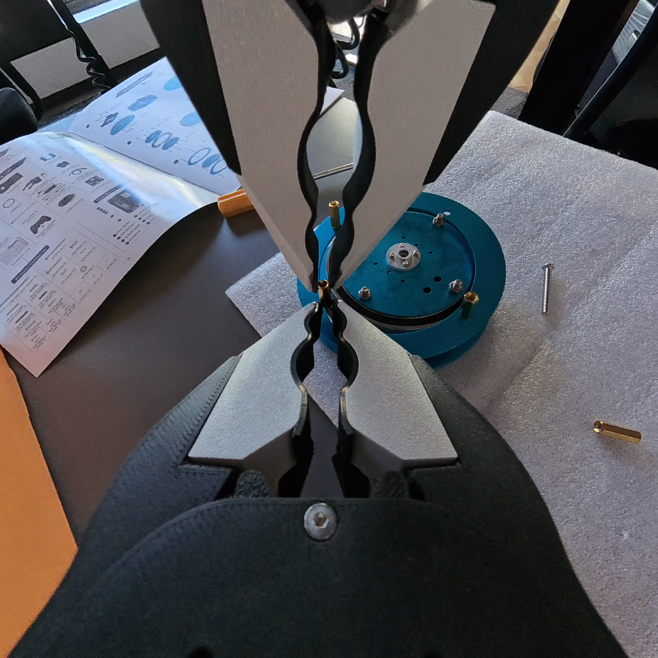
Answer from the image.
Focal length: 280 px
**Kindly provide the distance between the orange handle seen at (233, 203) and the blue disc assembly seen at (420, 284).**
178 millimeters

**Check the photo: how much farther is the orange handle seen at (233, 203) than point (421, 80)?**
168 millimeters

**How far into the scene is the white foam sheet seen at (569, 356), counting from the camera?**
153 millimeters

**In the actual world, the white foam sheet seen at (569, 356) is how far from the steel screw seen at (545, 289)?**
43 millimeters

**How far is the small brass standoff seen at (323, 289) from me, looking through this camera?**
136 millimeters

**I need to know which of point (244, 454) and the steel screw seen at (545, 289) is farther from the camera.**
The steel screw seen at (545, 289)

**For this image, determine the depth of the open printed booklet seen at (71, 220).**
244 millimeters

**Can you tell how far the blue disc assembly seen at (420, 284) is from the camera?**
159 millimeters

